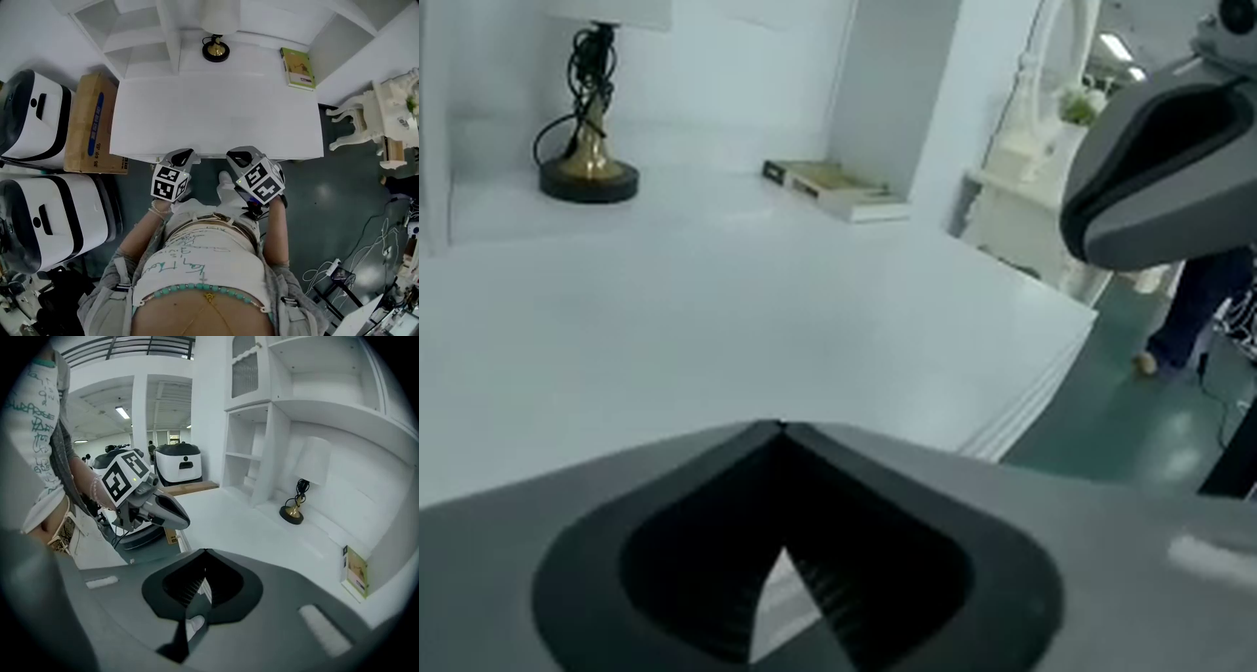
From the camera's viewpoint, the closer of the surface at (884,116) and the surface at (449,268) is the surface at (449,268).
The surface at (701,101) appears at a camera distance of 61.0 centimetres.
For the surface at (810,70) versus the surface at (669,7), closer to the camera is the surface at (669,7).
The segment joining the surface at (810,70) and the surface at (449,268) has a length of 69.8 centimetres.
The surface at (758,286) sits 42.1 centimetres from the camera.
